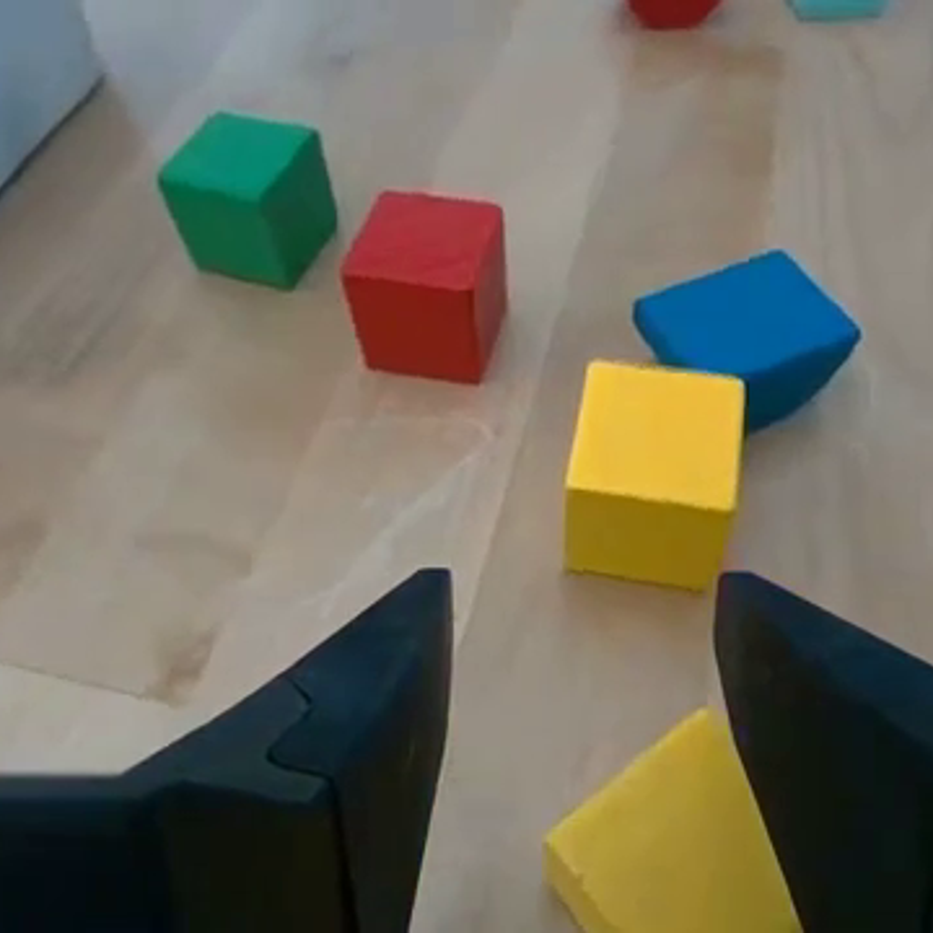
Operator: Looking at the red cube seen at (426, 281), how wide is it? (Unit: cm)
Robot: My estimate is 3.8 cm.
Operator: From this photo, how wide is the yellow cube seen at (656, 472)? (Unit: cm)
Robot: Maybe 3.0 cm.
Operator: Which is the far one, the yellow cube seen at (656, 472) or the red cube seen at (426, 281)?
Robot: The red cube is the farther one.
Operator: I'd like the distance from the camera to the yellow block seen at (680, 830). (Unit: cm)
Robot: The camera is 11.3 cm from the yellow block seen at (680, 830).
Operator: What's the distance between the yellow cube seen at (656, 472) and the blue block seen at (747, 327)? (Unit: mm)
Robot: Approximately 49 mm.
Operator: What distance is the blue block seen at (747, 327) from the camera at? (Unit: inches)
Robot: The camera is 6.9 in from the blue block seen at (747, 327).
